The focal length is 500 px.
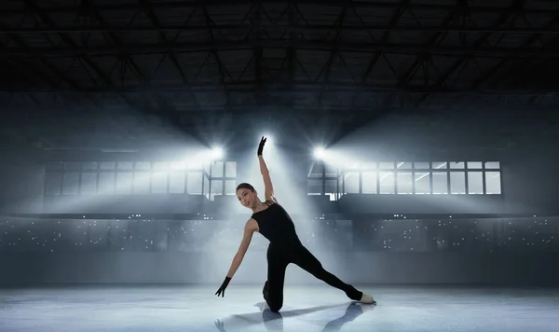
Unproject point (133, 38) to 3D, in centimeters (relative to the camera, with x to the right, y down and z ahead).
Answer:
(-349, -305, 1195)

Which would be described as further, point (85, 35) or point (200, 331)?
point (85, 35)

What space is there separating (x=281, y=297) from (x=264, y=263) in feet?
26.4

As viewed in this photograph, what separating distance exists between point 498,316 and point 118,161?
61.9 feet

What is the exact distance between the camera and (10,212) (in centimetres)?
1997

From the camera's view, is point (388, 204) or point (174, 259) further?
point (388, 204)

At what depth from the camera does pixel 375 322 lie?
528 centimetres

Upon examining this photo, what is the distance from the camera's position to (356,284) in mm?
13117

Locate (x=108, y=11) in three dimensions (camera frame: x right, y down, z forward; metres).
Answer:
(-3.35, -3.02, 9.77)

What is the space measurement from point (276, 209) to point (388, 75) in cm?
950

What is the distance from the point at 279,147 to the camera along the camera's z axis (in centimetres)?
1788

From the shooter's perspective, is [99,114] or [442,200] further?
[442,200]

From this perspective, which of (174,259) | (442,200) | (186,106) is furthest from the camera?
(442,200)

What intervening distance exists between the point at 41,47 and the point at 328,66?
7.29 m

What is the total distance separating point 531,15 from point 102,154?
1802cm

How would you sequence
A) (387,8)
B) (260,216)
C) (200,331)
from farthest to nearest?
(387,8) → (260,216) → (200,331)

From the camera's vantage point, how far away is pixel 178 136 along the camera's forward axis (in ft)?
59.8

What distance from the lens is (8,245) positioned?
600 inches

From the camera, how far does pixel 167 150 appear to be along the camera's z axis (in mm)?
19469

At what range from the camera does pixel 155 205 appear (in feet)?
76.0

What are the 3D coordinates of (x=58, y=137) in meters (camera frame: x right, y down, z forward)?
(-7.26, -0.93, 16.36)

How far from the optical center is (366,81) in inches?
574

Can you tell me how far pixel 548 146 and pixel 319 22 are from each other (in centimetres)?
1158
